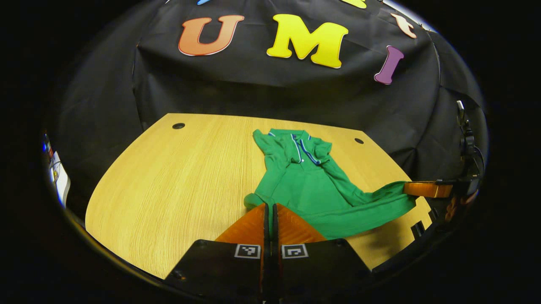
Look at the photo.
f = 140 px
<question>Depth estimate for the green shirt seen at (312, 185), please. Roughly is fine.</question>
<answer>34 centimetres</answer>
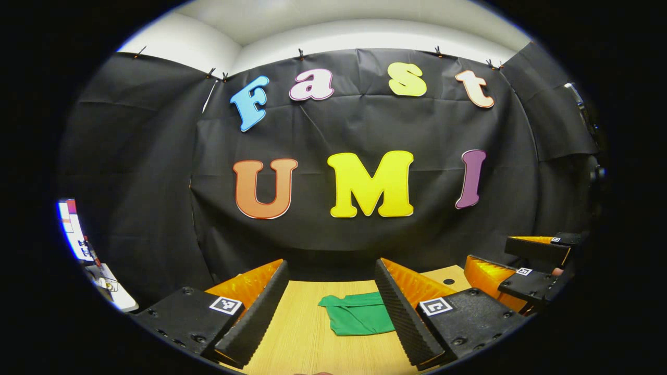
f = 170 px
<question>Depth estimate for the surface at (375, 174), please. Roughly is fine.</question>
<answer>61 centimetres</answer>
